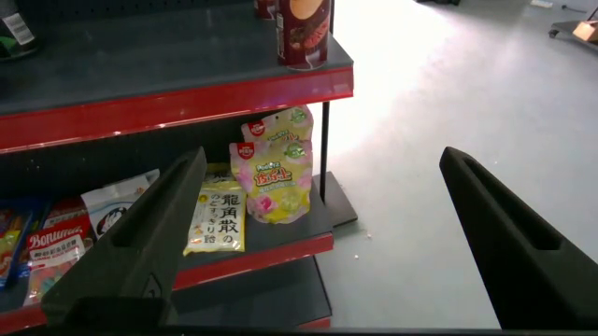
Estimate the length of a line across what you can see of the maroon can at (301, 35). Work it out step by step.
Real size ~ 5.9 cm
Edge pixels: (277, 35), (327, 35)
Size in the image = 327 - 277 = 50 px
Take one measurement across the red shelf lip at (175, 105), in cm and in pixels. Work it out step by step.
Real size ~ 4.0 cm
Edge pixels: (173, 91), (178, 124)
Size in the image = sqrt((178 - 173)**2 + (124 - 91)**2) = 33 px
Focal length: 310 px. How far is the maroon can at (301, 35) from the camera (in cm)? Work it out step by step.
Depth = focal length * real size / size in the image = 310 * 5.9 / 50 = 36.6 cm
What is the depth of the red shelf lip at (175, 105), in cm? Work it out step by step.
Depth = focal length * real size / size in the image = 310 * 4.0 / 33 = 37.6 cm
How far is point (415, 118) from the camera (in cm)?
191.3
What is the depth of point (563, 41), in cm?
256.2
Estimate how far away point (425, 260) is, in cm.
130.4
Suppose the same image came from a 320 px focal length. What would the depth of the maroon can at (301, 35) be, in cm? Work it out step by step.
Depth = focal length * real size / size in the image = 320 * 5.9 / 50 = 37.8 cm
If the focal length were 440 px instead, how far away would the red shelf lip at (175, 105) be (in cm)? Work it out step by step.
Depth = focal length * real size / size in the image = 440 * 4.0 / 33 = 53.3 cm
